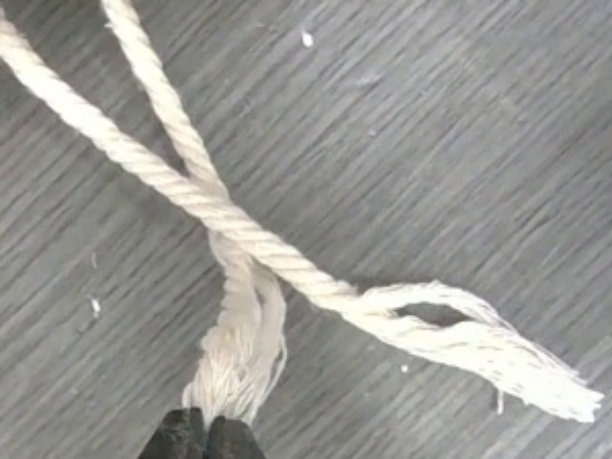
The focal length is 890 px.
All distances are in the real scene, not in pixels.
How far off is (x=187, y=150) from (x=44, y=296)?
0.155ft

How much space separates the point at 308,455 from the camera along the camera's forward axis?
20.1 cm

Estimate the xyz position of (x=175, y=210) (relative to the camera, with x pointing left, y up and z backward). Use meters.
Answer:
(0.031, 0.004, -0.203)

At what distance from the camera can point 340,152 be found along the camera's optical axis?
0.205 m

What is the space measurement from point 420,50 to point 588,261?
6.0 cm

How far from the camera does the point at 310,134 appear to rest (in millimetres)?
205

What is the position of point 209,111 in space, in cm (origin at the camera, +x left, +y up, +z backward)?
(2.3, 2.6, -20.5)

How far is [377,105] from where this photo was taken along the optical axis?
20.6 centimetres

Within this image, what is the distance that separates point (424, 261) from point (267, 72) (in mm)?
56

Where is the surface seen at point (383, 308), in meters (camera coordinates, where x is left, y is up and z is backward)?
(-0.017, -0.018, -0.202)

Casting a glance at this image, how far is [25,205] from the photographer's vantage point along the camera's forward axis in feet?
0.663

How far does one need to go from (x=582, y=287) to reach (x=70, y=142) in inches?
4.76

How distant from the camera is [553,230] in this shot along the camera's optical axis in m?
0.206

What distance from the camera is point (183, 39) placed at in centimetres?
20.5

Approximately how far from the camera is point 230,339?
0.151m

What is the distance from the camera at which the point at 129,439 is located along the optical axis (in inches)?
7.88

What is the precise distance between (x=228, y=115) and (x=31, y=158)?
4.7 cm
